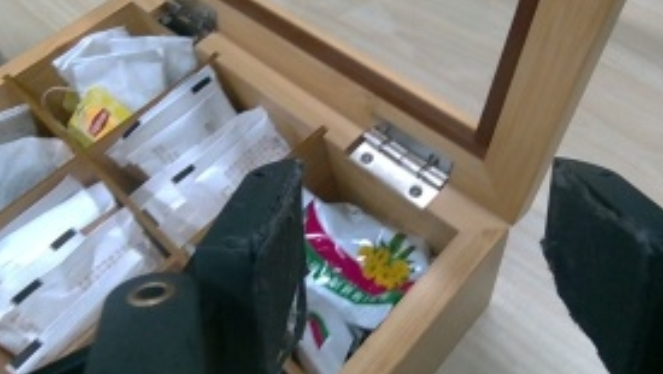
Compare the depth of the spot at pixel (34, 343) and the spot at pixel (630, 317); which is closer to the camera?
the spot at pixel (630, 317)

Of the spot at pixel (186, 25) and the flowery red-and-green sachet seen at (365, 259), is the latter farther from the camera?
no

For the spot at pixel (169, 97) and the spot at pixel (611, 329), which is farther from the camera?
the spot at pixel (169, 97)

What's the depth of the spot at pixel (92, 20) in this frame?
26.7 centimetres

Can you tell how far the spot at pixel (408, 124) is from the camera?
18.8 centimetres

